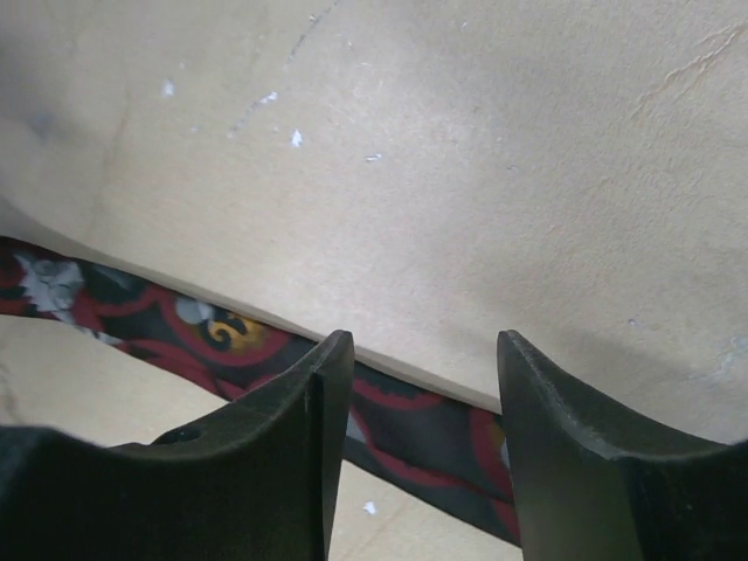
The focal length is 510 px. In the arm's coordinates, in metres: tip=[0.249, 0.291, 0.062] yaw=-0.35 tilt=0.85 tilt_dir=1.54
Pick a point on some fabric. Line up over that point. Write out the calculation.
Fabric: pixel (426, 441)
Where the gripper would land: (472, 314)
Offset right in the image ~ -0.019 m
Offset up in the image ~ -0.055 m
Image right, in the arm's axes = (cos(yaw), sin(yaw)) = (cos(-0.35), sin(-0.35)) = (0.939, -0.343)
Image up, in the arm's axes = (-sin(yaw), cos(yaw)) = (0.343, 0.939)
Move = offset right * image right + offset up * image up = -0.019 * (0.939, -0.343) + (-0.055) * (0.343, 0.939) = (-0.037, -0.045) m
Target = tip + move = (0.249, 0.291) + (-0.037, -0.045) = (0.212, 0.246) m
Distance to move = sqrt((-0.037)**2 + (-0.045)**2) = 0.058 m
Lined up before moving (within 0.02 m)? 0.058 >= 0.02, so no
